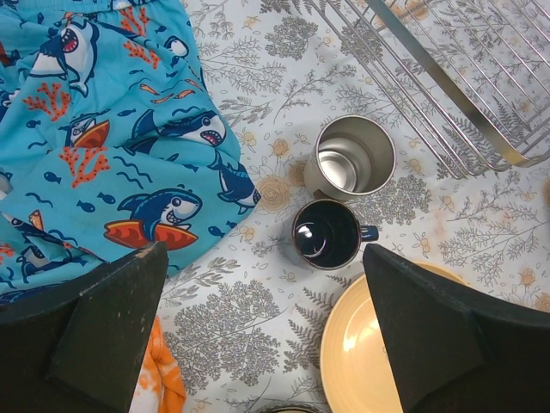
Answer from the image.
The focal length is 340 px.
Q1. Out of reach or not: with a 9 cm straight-line reach from the fingertips, is the cup out of reach? Write 1 for yes and 0 for no.
A1. 1

Q2. For the blue patterned cloth located at (121, 152), the stationary target, which direction must the tan-yellow plate located at (356, 370) be moved horizontally in the image?
A2. Left

Q3. To be placed on the cup, does the blue patterned cloth located at (121, 152) have to go down or up in the frame?
A3. Down

Q4. Would the fingertips go beyond being level with the blue patterned cloth located at (121, 152) if the gripper moved 20 cm the way it points? Write 1 for yes and 0 for no.
A4. 1

Q5. Judging by the image, which way, down or up, should the tan-yellow plate located at (356, 370) go to reach the cup?
A5. Up

